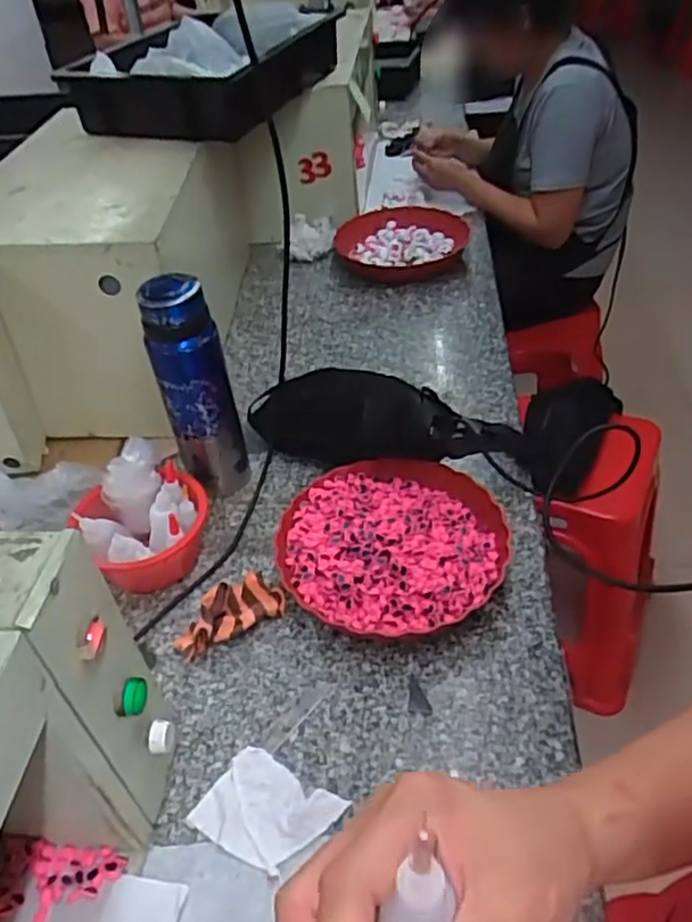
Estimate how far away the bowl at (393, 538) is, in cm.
78.3
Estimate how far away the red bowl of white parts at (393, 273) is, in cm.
132.5
